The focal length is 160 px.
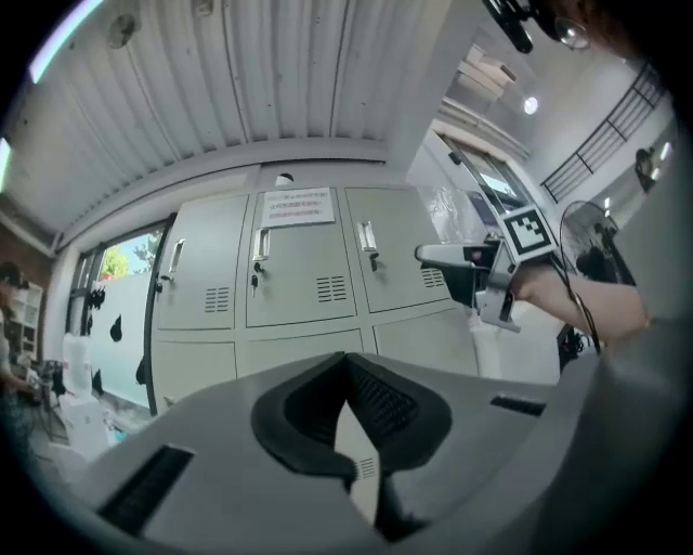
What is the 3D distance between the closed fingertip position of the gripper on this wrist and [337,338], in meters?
0.267

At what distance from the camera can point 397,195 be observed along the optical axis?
0.549 meters

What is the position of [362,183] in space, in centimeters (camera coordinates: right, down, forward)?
(6.4, -32.6, 55.0)

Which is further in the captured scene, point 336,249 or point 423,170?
point 423,170

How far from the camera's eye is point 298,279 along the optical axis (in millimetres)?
398

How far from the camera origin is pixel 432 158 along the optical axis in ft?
5.068

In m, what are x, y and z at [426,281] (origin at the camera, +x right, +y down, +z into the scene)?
(0.232, 0.023, 0.437)

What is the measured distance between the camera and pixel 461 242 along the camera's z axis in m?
0.605

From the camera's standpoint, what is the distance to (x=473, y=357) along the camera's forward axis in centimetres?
36.4

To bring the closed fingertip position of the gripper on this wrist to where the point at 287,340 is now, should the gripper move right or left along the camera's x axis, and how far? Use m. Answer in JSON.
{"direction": "left", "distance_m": 0.137}

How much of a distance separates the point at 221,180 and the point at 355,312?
153.8 cm

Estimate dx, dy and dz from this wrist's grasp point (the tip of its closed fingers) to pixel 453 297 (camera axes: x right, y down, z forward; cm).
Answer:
(18.0, -1.1, 14.3)

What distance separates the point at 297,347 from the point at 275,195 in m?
0.459

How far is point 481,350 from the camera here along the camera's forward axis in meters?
0.370

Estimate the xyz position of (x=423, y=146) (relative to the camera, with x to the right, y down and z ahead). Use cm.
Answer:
(99.5, -159.1, 163.6)

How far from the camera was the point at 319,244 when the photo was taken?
44.0cm

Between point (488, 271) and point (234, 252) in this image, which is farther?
point (234, 252)

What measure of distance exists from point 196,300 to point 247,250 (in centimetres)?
19.4

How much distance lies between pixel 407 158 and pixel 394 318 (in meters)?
1.488

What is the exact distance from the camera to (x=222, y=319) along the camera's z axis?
1.106 feet

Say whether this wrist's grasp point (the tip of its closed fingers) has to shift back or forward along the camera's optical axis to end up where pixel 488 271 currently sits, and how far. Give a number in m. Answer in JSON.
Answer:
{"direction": "forward", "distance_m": 0.070}

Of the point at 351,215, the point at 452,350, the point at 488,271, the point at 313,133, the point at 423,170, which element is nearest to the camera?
the point at 488,271

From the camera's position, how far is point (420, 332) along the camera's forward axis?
383 millimetres

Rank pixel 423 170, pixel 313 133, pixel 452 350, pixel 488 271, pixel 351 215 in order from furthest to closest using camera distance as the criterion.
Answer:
pixel 423 170
pixel 313 133
pixel 351 215
pixel 452 350
pixel 488 271

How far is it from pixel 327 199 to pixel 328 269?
240mm

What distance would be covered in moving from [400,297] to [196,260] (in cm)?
58.1

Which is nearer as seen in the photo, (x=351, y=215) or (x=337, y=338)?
(x=337, y=338)
